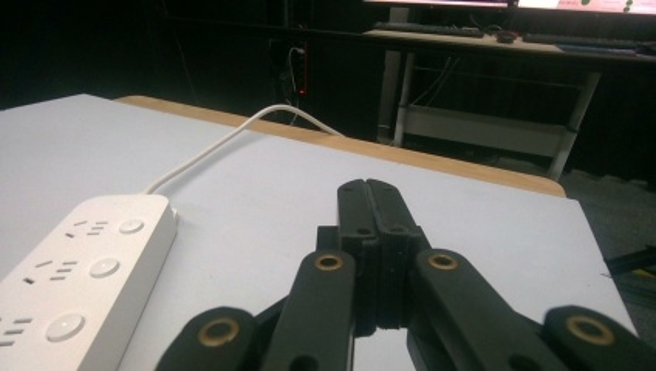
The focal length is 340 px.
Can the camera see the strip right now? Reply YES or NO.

YES

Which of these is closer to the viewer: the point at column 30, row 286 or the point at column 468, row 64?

The point at column 30, row 286 is nearer the lens.

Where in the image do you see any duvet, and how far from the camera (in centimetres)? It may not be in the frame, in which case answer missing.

missing

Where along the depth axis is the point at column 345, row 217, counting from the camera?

9 centimetres, roughly.

